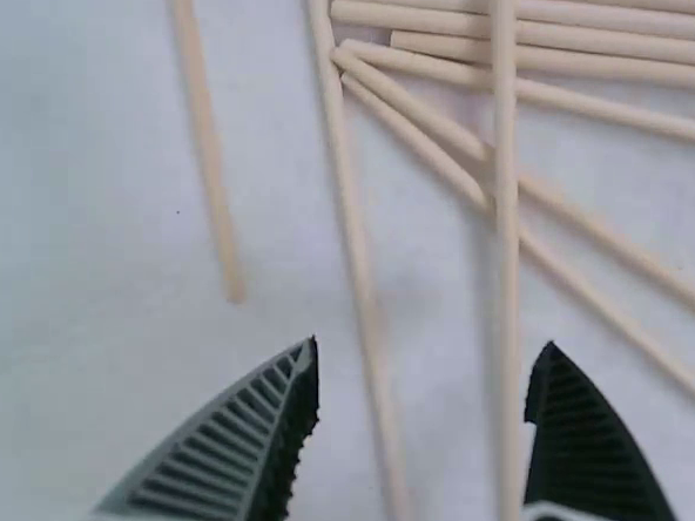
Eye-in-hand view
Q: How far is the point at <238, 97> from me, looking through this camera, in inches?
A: Its depth is about 6.2in.
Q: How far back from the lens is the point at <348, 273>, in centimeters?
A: Estimated at 17.2cm.
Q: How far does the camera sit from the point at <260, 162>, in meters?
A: It's 0.164m away.
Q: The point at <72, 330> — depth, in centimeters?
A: Somewhere near 18.3cm.
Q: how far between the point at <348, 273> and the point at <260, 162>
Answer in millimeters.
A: About 45mm, straight-line.
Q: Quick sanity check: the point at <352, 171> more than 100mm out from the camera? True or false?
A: true
